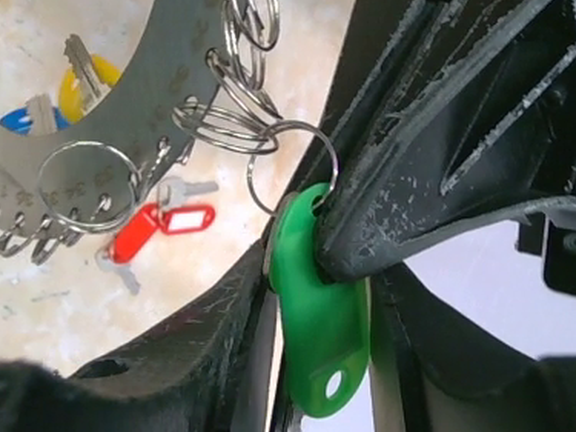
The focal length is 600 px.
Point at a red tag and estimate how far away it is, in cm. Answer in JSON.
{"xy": [145, 225], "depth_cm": 41.8}
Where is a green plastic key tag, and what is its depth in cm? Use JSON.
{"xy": [323, 317], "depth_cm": 11.6}
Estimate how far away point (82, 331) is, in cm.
41.5
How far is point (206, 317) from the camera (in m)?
0.090
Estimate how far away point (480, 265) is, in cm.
65.2
